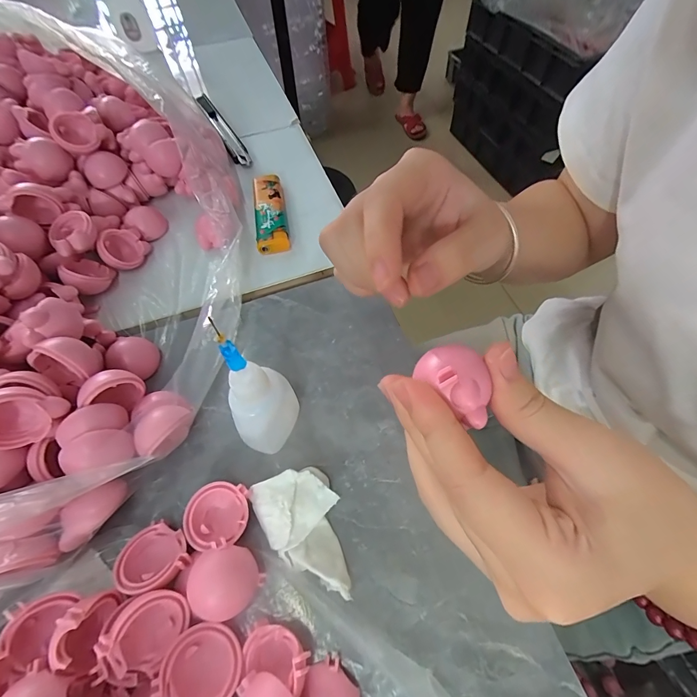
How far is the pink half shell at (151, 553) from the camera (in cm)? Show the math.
Endpoints: (116, 589), (183, 533)
Real size ≈ 3.9 cm
Size in pixels = √((183 - 116)² + (589 - 533)²) = 87 px
Focal length ≈ 370 px
Depth = focal length · real size / size in pixels = 370 · 3.9 / 87 = 16.6 cm
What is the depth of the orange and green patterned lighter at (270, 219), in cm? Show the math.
Endpoints: (263, 175), (274, 254)
Real size ≈ 6.2 cm
Size in pixels = √((274 - 263)² + (254 - 175)²) = 80 px
Depth = focal length · real size / size in pixels = 370 · 6.2 / 80 = 28.7 cm
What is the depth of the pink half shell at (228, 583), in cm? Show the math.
Endpoints: (222, 546), (222, 622)
Real size ≈ 3.3 cm
Size in pixels = 622 - 546 = 76 px
Depth = focal length · real size / size in pixels = 370 · 3.3 / 76 = 16.1 cm
